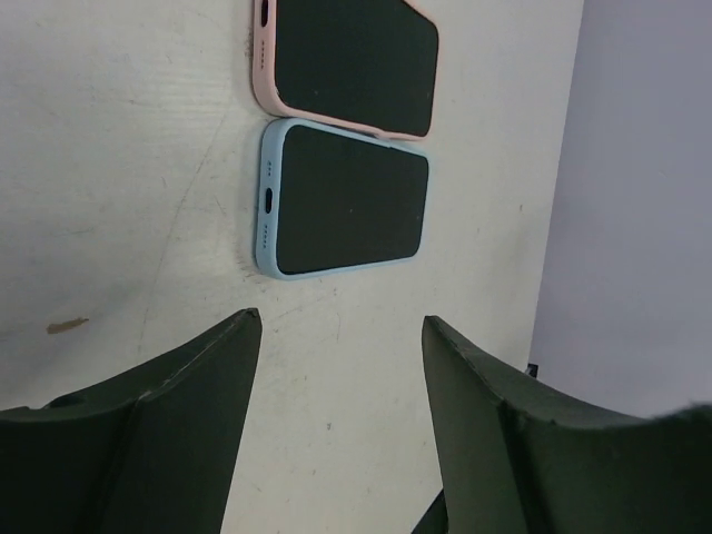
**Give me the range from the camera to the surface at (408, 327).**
Roughly 0.36m.

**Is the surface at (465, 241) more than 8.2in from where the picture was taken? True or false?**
true

